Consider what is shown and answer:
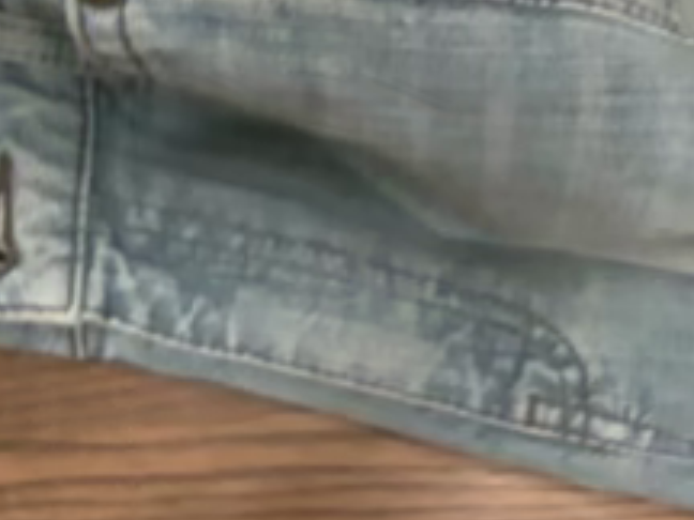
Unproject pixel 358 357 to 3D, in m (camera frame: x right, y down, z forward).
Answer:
(0.004, 0.025, 0.273)

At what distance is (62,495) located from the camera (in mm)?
305

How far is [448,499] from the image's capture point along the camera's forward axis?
297mm

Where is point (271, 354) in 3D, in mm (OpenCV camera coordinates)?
(-18, 25, 279)

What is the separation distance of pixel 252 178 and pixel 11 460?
0.105 meters

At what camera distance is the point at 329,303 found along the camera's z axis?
0.275 meters

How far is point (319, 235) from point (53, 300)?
66 millimetres

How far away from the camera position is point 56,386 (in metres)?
0.311

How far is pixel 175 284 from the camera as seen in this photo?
27.8 cm

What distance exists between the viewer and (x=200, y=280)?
279 mm

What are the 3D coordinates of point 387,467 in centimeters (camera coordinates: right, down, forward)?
(1.2, 6.0, 30.1)

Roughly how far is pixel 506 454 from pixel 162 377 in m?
0.101

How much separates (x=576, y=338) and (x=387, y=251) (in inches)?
2.17

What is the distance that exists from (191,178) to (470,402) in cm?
9.3

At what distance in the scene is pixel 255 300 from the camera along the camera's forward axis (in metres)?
0.278

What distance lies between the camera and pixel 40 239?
10.70 inches

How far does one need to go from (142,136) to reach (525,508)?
0.145 meters

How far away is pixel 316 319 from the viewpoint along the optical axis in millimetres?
275
